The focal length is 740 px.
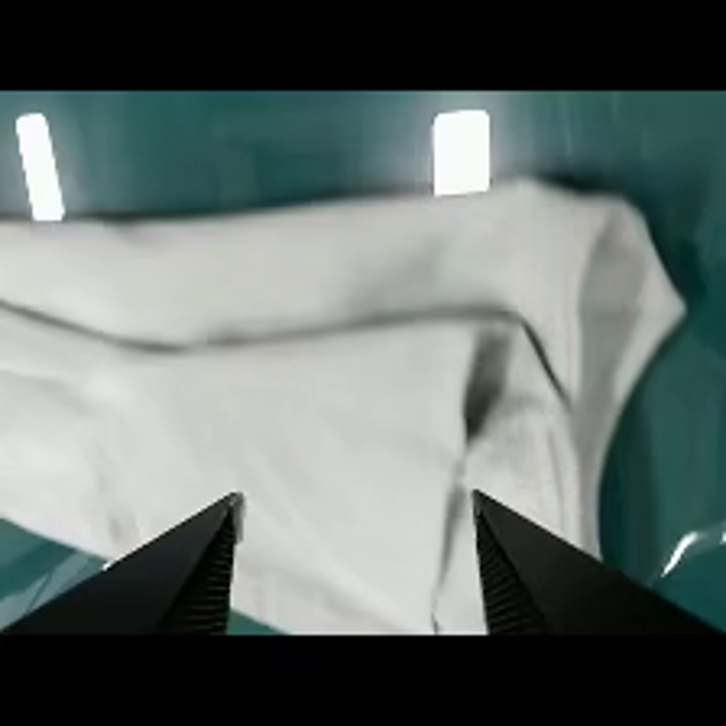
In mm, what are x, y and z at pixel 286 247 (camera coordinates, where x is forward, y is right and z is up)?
(301, -11, 63)

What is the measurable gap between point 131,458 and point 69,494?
0.064 m

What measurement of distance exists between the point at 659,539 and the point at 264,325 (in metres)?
0.175

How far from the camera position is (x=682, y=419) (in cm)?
24.7

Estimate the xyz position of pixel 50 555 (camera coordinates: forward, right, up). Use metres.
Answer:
(0.473, -0.168, -0.097)

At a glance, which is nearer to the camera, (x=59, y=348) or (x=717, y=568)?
(x=717, y=568)

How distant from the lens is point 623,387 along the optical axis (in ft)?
0.825

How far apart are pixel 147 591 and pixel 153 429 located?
0.889 feet

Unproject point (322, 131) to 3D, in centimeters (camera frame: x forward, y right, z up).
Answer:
(27.8, 0.3, 10.2)

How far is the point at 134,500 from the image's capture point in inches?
16.16

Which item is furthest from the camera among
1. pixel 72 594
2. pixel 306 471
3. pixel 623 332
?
pixel 306 471

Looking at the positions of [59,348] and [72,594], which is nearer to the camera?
[72,594]

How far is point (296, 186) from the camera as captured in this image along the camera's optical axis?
291 mm

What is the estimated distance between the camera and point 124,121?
1.062ft

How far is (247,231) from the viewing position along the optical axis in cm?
30.8

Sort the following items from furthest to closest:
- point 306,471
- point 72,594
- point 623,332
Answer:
1. point 306,471
2. point 623,332
3. point 72,594

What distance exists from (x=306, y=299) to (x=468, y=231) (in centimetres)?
7.4

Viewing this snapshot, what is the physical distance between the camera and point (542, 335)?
0.851 feet

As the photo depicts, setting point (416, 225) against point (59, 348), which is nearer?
point (416, 225)

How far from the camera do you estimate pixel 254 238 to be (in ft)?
1.009

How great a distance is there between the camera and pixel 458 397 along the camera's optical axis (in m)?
0.284

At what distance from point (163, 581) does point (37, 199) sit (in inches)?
11.68

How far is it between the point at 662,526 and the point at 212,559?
185mm
